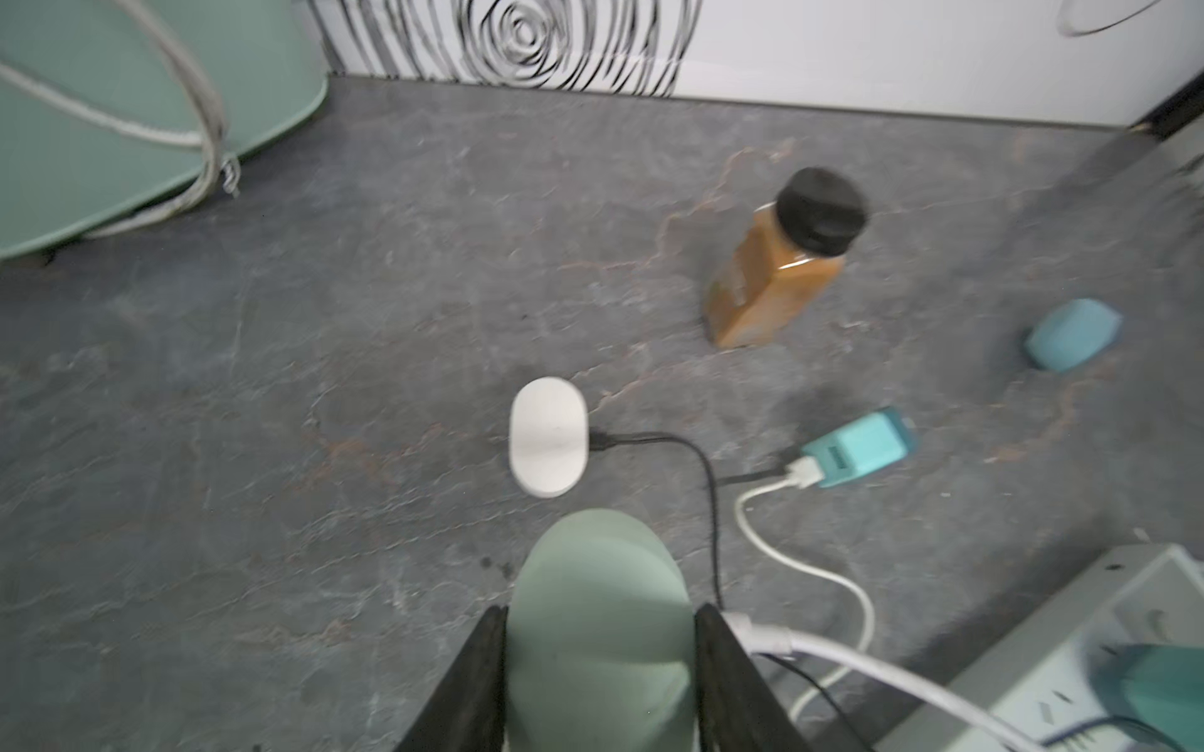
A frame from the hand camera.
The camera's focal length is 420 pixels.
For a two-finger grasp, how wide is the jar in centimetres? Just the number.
5.0
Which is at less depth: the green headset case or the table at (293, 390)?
green headset case
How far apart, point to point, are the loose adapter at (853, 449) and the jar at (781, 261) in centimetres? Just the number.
10.4
